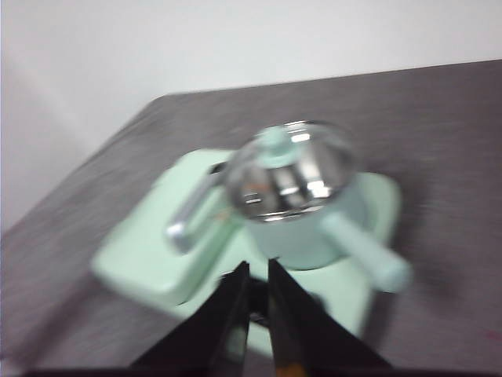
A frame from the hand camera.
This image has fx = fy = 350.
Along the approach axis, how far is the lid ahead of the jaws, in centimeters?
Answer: Roughly 24.7 cm.
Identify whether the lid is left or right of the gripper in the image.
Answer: For the lid, it's right.
